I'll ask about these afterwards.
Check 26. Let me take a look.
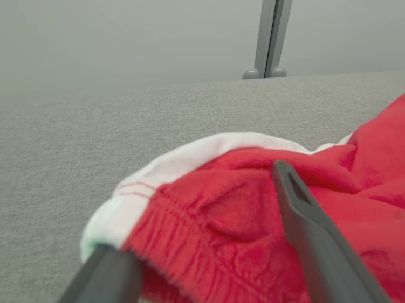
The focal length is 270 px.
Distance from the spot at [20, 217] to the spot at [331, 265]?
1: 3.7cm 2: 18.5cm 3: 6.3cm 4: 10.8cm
2
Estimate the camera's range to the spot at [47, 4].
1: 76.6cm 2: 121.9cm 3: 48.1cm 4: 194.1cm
3
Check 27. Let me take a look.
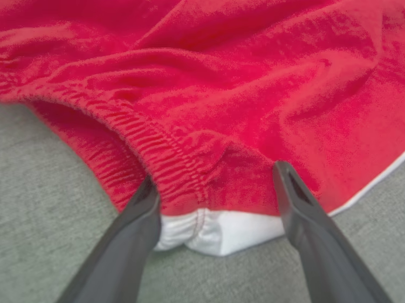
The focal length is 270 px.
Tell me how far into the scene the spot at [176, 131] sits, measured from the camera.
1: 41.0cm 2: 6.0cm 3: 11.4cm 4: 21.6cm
3
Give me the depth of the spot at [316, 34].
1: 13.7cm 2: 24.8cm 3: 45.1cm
1
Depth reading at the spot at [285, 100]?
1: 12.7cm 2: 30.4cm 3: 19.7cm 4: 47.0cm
1
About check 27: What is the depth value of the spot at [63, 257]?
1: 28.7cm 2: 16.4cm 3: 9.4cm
3
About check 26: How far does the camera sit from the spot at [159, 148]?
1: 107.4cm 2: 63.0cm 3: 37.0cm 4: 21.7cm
4
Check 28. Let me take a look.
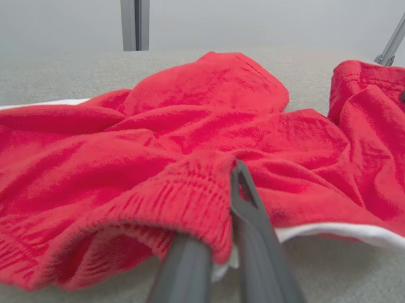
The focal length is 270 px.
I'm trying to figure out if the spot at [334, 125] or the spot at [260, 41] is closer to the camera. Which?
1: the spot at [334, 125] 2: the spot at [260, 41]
1
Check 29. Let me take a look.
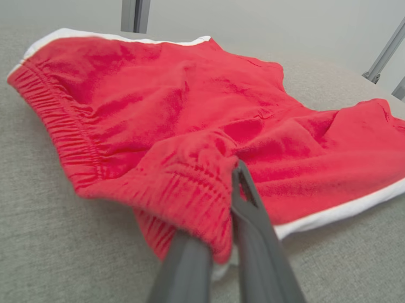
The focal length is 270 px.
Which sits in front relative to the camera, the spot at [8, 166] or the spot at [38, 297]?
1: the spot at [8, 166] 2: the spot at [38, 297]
2
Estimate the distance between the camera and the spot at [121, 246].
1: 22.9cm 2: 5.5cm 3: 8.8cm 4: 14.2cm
4
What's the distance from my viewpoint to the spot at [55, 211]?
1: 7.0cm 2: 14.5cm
2
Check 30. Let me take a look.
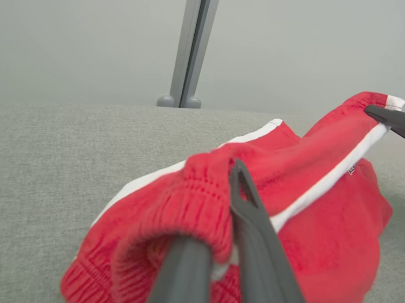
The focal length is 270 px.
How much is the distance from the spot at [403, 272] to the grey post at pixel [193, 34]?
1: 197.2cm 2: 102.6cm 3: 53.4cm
3
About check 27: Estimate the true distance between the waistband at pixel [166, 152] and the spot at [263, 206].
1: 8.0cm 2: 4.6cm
2
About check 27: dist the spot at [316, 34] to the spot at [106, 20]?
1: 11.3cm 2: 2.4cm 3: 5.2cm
1
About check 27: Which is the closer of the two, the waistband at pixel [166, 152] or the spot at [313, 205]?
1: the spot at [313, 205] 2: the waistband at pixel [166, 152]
1
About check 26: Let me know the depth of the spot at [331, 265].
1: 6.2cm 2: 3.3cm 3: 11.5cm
1
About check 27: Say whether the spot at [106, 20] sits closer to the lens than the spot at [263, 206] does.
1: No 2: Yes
1
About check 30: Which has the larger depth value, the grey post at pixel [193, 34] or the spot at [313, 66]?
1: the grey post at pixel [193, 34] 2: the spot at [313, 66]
2
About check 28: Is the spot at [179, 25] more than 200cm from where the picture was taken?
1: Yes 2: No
2
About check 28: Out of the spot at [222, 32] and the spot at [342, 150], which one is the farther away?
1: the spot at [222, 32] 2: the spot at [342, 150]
1
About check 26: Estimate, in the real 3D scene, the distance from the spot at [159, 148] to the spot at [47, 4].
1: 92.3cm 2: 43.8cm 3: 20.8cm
2
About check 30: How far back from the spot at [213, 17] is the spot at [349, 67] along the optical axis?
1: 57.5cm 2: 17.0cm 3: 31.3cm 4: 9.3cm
2
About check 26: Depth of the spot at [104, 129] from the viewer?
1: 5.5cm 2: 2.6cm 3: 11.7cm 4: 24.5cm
4
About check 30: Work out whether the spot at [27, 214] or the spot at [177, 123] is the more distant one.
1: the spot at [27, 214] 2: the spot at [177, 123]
2
